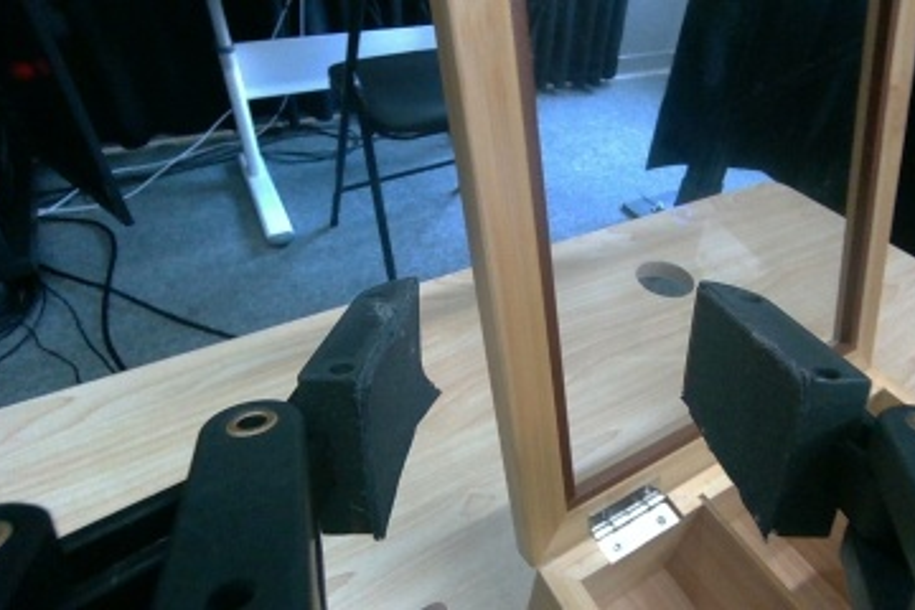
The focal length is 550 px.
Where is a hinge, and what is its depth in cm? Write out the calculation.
Pixel: (641, 514)
Endpoints: (621, 501), (644, 540)
Span in the image = sqrt((644 - 621)^2 + (540 - 501)^2) = 45 px
Physical span ≈ 1.8 cm
Distance from the camera = focal length * physical span / span in the image = 550 * 1.8 / 45 = 22.0 cm
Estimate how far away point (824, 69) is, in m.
0.24
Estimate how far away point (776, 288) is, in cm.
26.9
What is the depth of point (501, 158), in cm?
15.6
